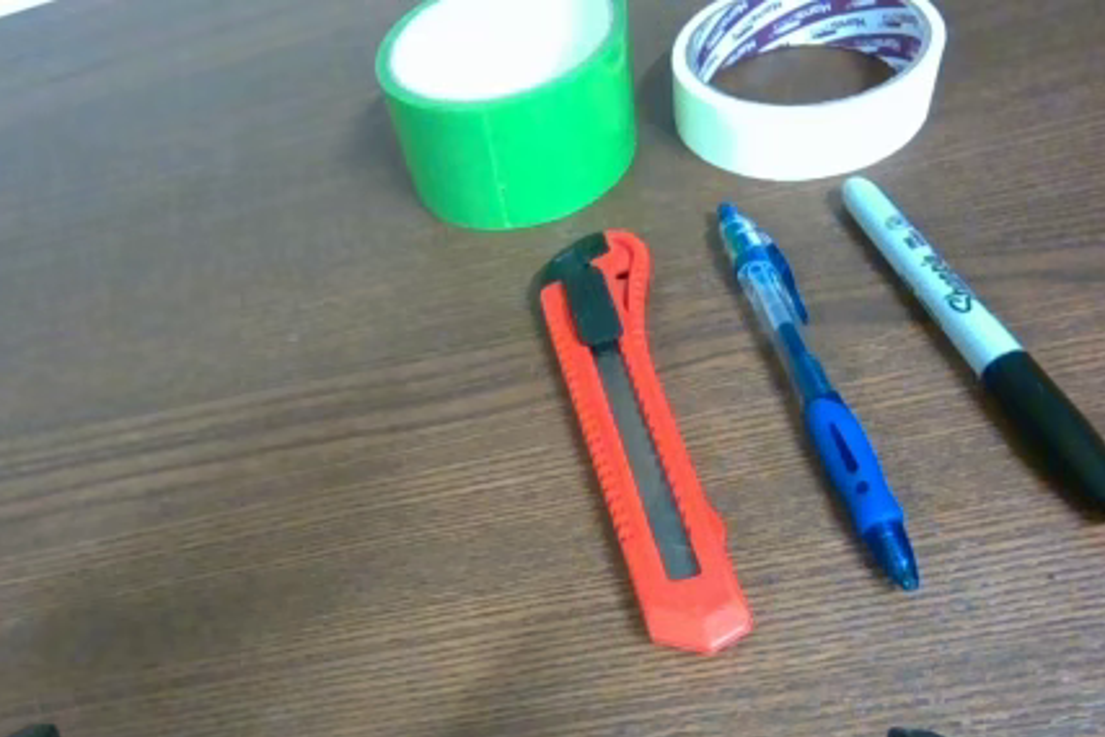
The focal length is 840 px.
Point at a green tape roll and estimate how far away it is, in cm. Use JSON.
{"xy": [503, 68], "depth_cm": 33.9}
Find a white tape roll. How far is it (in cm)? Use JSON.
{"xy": [780, 143], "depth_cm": 28.3}
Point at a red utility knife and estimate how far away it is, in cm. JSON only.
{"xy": [596, 280], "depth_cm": 26.7}
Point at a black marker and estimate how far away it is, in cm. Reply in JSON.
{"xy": [1049, 422], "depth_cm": 20.8}
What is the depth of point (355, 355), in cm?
28.9
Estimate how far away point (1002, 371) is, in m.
0.218
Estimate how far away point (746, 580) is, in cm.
21.2
